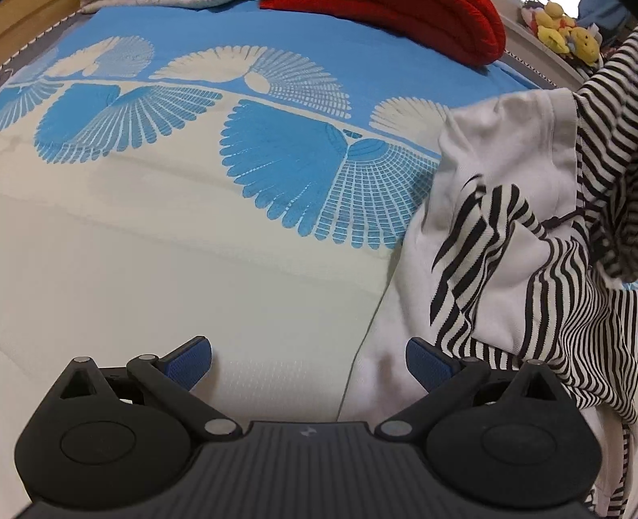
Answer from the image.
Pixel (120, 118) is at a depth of 11 inches.
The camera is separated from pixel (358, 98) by 14 inches.
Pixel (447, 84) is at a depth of 18 inches.
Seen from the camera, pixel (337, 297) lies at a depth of 9 inches.
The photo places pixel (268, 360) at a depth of 8 inches.
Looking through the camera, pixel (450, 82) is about 18 inches away.
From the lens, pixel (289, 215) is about 10 inches away.
